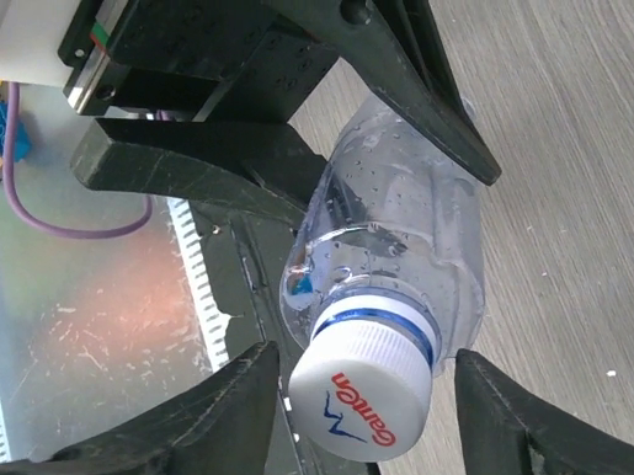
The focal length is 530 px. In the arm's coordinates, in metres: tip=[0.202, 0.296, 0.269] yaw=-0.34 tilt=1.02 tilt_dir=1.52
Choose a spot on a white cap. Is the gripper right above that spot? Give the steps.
White cap: at (362, 375)
Going straight down, the gripper lands at: (363, 357)
Error right in the image ≈ 0.016 m
Error up in the image ≈ -0.002 m
Image right, in the arm's axes = (cos(yaw), sin(yaw)) = (cos(-0.34), sin(-0.34)) = (0.943, -0.333)
Image up, in the arm's axes = (-sin(yaw), cos(yaw)) = (0.333, 0.943)
Move = error right × image right + error up × image up = 0.016 × (0.943, -0.333) + (-0.002) × (0.333, 0.943) = (0.014, -0.007) m
New position = tip + move = (0.202, 0.296) + (0.014, -0.007) = (0.216, 0.289) m
Length of the move = √(0.014² + (-0.007)²) = 0.016 m
Lined up (within 0.02 m)? 0.016 < 0.02, so yes
